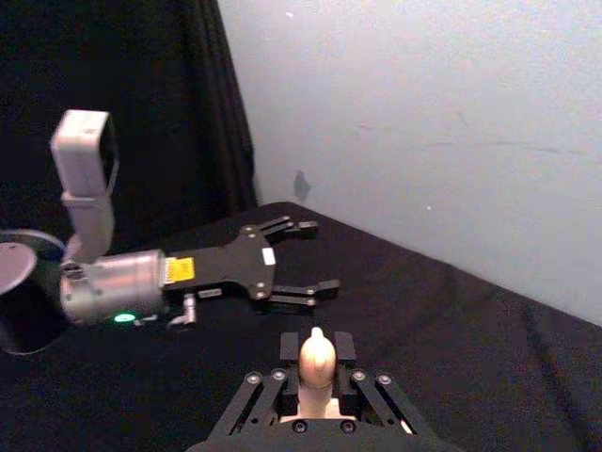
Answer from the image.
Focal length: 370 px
Estimate how far from the lens pixel (253,41) is.

Approx. 76.3 cm

is pixel (548,298) more distant from the lens than pixel (454,405)
(yes/no)

Yes

Is pixel (103,76) nearer to the camera than pixel (236,168), or the other way round?

Pixel (103,76)

How much farther from the viewer is pixel (213,205) than pixel (34,228)?

Approx. 21.5 cm

how far between pixel (103,76) and pixel (454,405)

Approx. 86.0 cm

